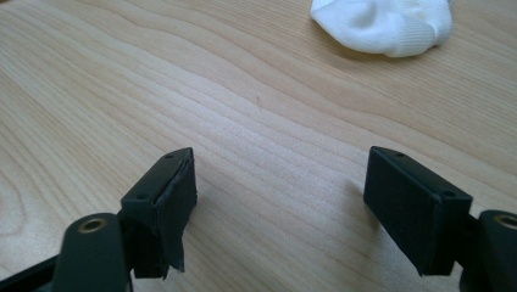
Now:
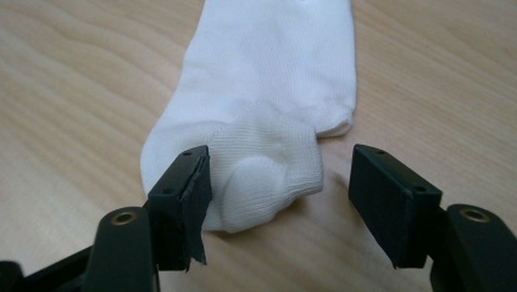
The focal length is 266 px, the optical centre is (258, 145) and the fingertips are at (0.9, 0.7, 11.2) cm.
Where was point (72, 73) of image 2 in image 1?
[145, 54]
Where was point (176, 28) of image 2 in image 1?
[236, 17]
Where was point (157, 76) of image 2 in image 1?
[226, 56]
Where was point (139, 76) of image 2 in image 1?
[209, 56]
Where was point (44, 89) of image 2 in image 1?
[120, 67]
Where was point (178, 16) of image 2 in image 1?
[237, 8]
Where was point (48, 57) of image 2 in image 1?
[121, 41]
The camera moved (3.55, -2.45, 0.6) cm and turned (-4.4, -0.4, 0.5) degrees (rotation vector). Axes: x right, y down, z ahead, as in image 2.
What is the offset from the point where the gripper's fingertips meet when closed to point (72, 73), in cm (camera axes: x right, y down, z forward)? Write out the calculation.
Same point in image 1: (145, 54)
Lens distortion: small
Without the rotation = (145, 54) rotated by (4.4, 0.4, -0.5) degrees = (143, 32)
Disparity in x = 143 − 72 = 71 px
Pixels from centre = 143 − 258 = -115 px
Depth = (focal length × move right − pixels from centre × move ahead) ÷ disparity = (266 × 3.55 − (-115) × 0.6) ÷ 71 = (944.3 − (-69)) ÷ 71 = 1013.3 ÷ 71 = 14.3 cm
Right of the camera = (x − centre x) × depth ÷ focal length = (72 − 258) × 14.3 ÷ 266 = -10.0 cm
Down from the camera = (y − centre y) × depth ÷ focal length = (73 − 145) × 14.3 ÷ 266 = -3.9 cm
From the fingertips = (right, down, depth) − fingertips = (-10.0, -3.9, 14.3) − (0.9, 0.7, 11.2) = (-10.9, -4.6, 3.1) cm
Is that point where the fingertips would close? no
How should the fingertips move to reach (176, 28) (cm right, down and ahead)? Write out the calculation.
Same point in image 1: (236, 17)
Lens distortion: small
Without the rotation = (236, 17) rotated by (4.4, 0.4, -0.5) degrees = (236, -9)
Disparity in x = 236 − 176 = 60 px
Pixels from centre = 236 − 258 = -22 px
Depth = (focal length × move right − pixels from centre × move ahead) ÷ disparity = (266 × 3.55 − (-22) × 0.6) ÷ 60 = (944.3 − (-13.2)) ÷ 60 = 957.5 ÷ 60 = 16.0 cm
Right of the camera = (x − centre x) × depth ÷ focal length = (176 − 258) × 16.0 ÷ 266 = -4.9 cm
Down from the camera = (y − centre y) × depth ÷ focal length = (28 − 145) × 16.0 ÷ 266 = -7.0 cm
From the fingertips = (right, down, depth) − fingertips = (-4.9, -7.0, 16.0) − (0.9, 0.7, 11.2) = (-5.8, -7.7, 4.8) cm
Is that point where the fingertips would close? no
